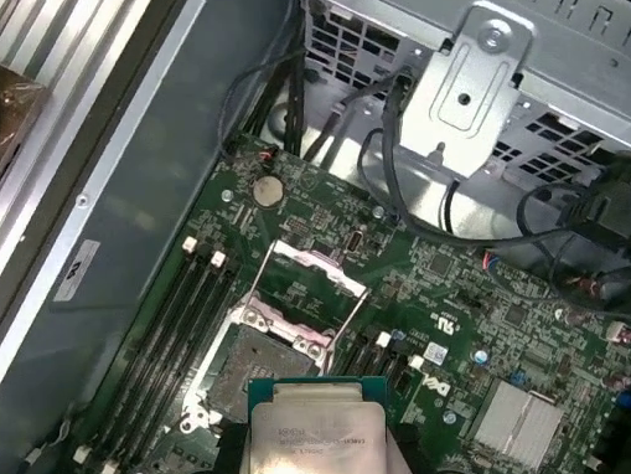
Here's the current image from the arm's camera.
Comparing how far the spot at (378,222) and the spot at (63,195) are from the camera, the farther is the spot at (378,222).
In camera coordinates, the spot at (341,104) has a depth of 34.8cm.
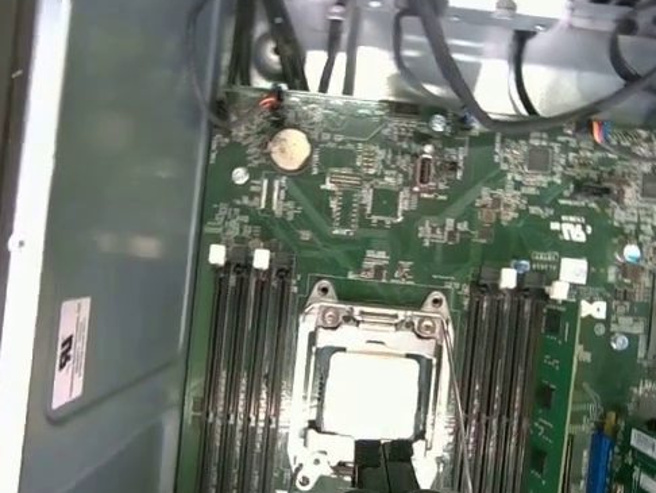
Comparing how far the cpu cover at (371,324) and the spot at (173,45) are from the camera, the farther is the cpu cover at (371,324).
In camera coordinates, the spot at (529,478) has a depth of 24.5cm.
